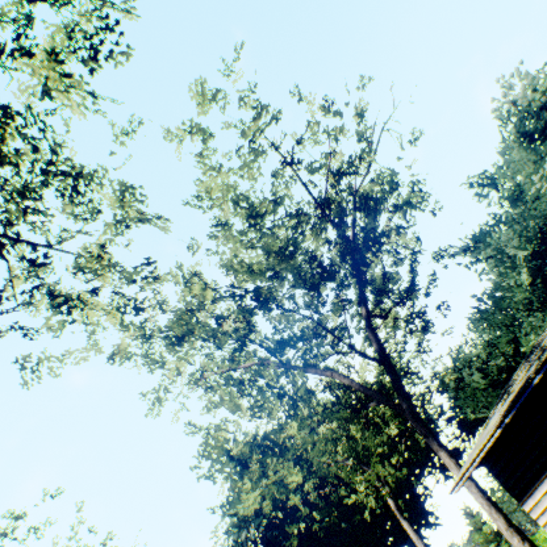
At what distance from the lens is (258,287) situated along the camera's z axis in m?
18.3

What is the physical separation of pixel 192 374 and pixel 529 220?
85.7 feet

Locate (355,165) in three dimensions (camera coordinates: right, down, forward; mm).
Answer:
(4217, -5391, 21234)

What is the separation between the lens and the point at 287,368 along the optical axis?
2094 cm

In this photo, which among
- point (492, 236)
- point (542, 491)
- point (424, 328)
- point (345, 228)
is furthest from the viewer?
point (492, 236)

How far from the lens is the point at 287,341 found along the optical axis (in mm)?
20693

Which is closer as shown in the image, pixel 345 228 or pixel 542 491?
pixel 542 491

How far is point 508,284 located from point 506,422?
23.4 meters

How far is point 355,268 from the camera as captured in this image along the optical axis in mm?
20863

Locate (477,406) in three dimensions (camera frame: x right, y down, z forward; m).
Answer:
(27.28, 17.82, 51.93)

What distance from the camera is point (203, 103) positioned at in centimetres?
1774

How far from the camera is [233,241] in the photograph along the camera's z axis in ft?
57.3

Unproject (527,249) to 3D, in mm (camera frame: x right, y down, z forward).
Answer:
(17688, -1693, 27393)

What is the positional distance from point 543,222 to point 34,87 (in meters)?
30.0

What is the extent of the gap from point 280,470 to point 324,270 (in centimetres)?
2331

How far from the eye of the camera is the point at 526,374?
10898mm

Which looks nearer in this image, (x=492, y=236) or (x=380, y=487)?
(x=380, y=487)

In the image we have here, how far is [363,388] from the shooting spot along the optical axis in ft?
61.5

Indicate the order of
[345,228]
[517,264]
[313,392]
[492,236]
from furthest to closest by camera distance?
[492,236], [517,264], [345,228], [313,392]

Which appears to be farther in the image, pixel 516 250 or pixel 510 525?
pixel 516 250

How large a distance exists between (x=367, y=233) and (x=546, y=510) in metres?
14.8

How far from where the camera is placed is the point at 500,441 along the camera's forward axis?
1110cm

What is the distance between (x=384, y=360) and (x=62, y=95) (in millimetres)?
15227
